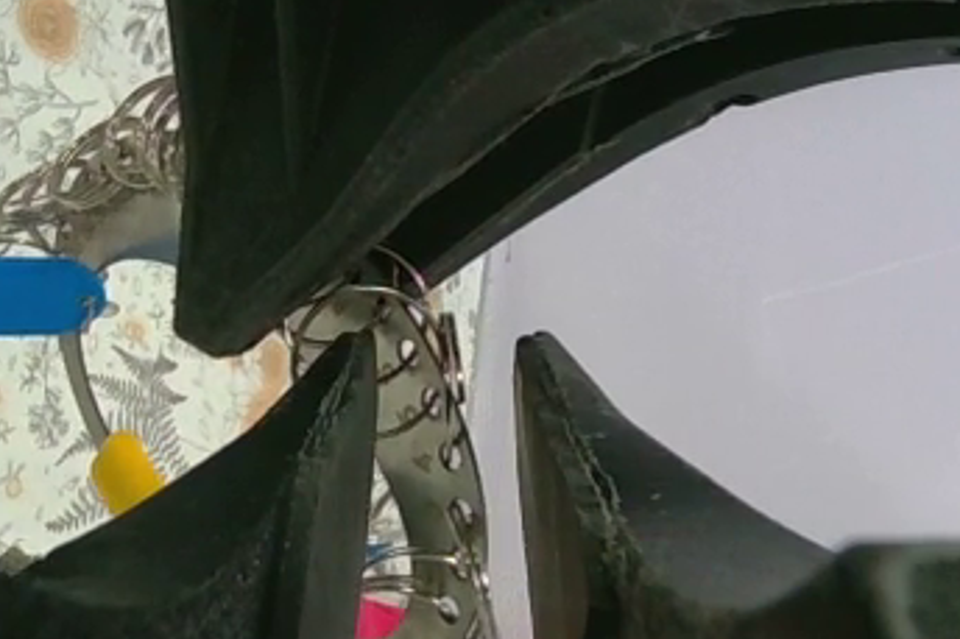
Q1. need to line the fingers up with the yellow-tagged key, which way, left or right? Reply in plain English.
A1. Pretty sure it's left.

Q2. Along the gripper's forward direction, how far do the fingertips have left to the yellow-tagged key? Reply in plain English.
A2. 2.1 centimeters ahead.

